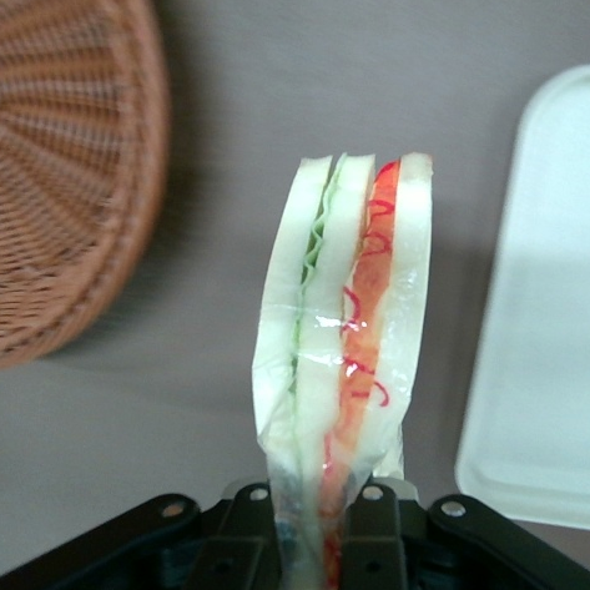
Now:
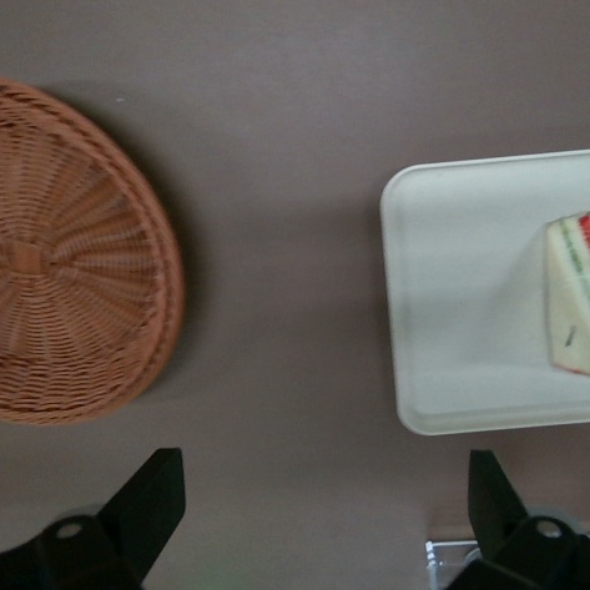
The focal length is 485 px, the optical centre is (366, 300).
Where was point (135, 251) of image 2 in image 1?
[104, 118]
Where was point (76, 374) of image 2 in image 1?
out of view
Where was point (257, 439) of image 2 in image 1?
[229, 459]
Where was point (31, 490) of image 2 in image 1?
out of view
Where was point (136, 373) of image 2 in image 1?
[55, 314]
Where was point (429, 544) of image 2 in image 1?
out of view
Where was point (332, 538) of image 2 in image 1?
out of view
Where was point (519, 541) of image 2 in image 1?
on the gripper
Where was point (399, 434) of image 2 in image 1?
hidden
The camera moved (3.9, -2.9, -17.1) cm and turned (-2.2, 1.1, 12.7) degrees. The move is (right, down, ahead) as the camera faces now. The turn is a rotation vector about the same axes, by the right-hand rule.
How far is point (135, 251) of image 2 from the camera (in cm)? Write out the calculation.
In image 1: (104, 118)
Lens distortion: small
Without the rotation = (104, 118) rotated by (2.2, -1.1, -12.7) degrees = (52, 159)
Shift in y = 159 - 251 = -92 px
Pixels from centre = 159 - 300 = -141 px
Depth = (focal length * move down - pixels from centre * move ahead) / shift = (485 * (-2.9) - (-141) * (-17.1)) / (-92) = (-1406.5 - 2411.1) / (-92) = -3817.6 / (-92) = 41.5 cm
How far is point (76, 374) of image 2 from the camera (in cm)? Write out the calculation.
In image 1: out of view, so can't triangulate
Depth: about 45.1 cm
